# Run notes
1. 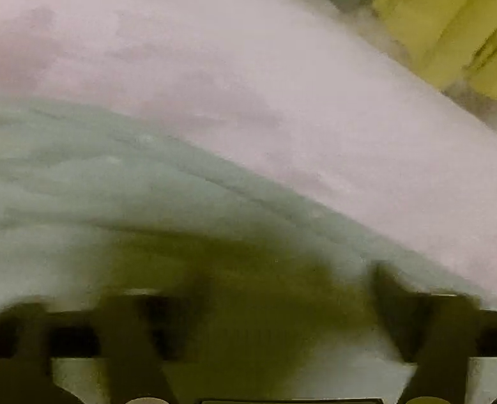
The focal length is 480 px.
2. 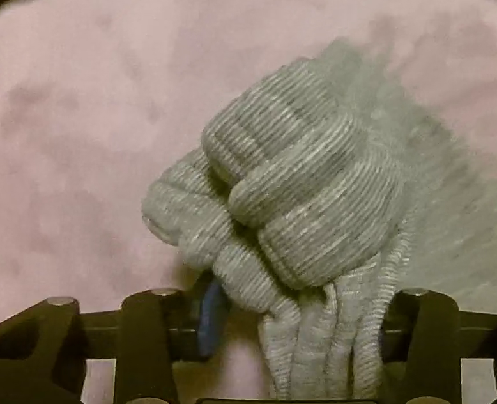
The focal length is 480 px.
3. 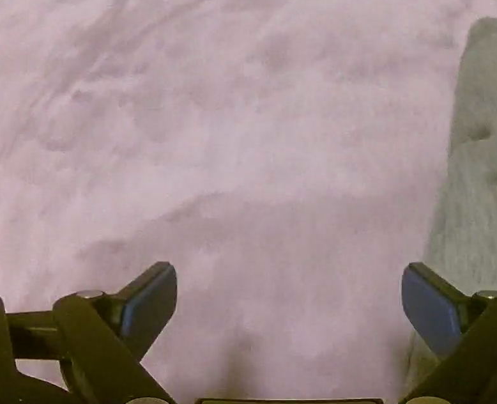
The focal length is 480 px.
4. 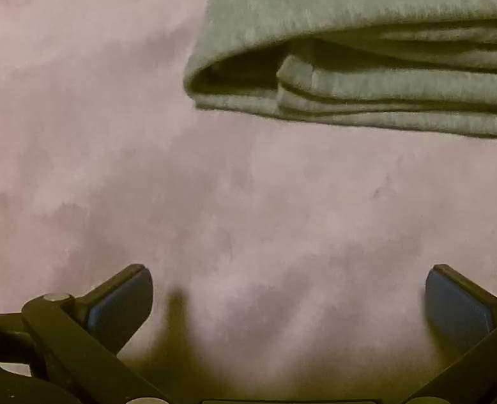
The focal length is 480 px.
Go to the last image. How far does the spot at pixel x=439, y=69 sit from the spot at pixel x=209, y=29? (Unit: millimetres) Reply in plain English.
I'd say 113 millimetres.
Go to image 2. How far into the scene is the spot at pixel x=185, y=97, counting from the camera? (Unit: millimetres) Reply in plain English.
282 millimetres from the camera.
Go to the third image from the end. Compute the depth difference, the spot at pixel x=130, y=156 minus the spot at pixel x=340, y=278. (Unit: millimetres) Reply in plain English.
The spot at pixel x=130, y=156 sits 110 millimetres further back.
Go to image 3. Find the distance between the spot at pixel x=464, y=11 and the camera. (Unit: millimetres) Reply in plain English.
Approximately 440 millimetres.
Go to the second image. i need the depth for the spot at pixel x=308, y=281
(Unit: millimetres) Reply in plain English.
The spot at pixel x=308, y=281 sits about 136 millimetres away.
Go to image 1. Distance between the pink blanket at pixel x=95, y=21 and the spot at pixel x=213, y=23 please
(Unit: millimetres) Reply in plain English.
It's about 86 millimetres.
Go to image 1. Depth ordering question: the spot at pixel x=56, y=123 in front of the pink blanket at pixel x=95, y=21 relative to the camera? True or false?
True
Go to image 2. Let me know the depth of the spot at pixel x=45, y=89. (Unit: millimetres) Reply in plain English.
Somewhere near 274 millimetres.
